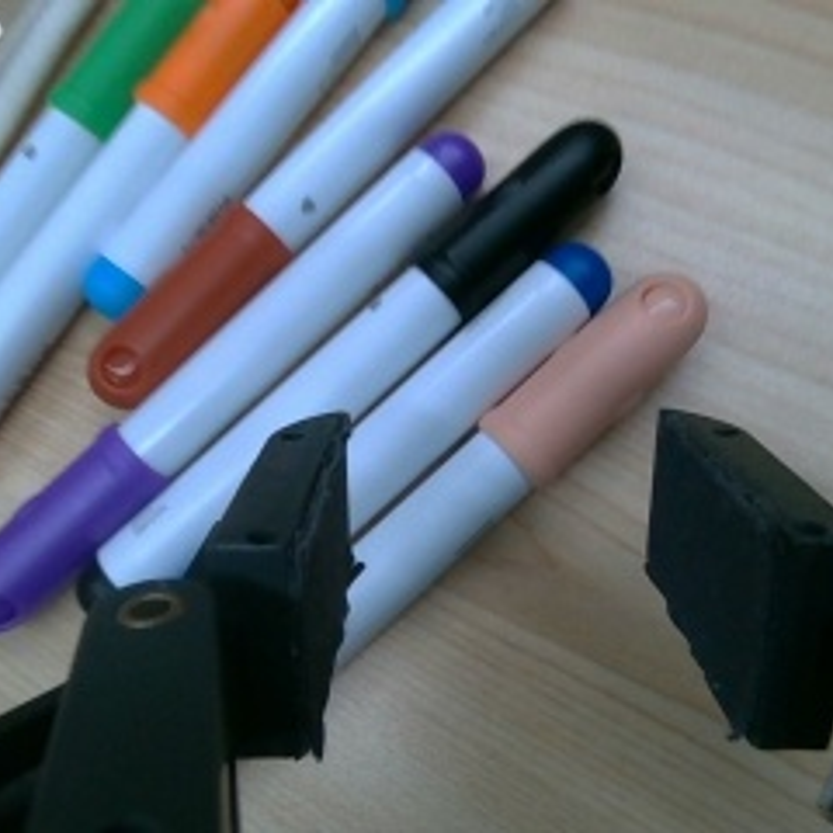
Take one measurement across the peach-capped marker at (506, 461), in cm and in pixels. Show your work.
Real size ≈ 1.4 cm
Edge pixels: (478, 431), (530, 487)
Apparent size = √((530 - 478)² + (487 - 431)²) = 76 px
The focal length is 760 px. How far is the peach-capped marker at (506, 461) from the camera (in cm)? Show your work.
Depth = focal length · real size / apparent size = 760 · 1.4 / 76 = 14.0 cm
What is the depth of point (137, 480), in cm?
14.3
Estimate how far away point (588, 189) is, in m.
0.146
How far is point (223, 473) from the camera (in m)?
0.141
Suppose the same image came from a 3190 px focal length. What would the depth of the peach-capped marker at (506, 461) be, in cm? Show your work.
Depth = focal length · real size / apparent size = 3190 · 1.4 / 76 = 58.8 cm
